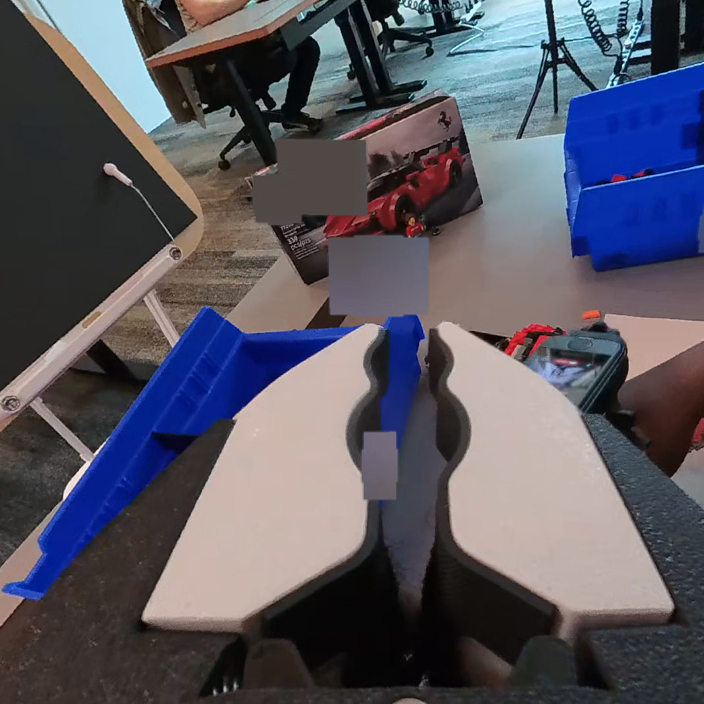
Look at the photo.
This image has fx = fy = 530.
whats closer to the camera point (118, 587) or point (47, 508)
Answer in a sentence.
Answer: I'd say point (118, 587).
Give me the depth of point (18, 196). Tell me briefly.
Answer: Somewhere near 46 centimetres.
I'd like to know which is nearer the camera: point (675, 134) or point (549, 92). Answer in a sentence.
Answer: That's point (675, 134).
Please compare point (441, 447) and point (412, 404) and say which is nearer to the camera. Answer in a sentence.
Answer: Point (441, 447) is the nearer one.
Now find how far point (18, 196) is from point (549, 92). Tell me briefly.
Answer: Close to 270 centimetres.
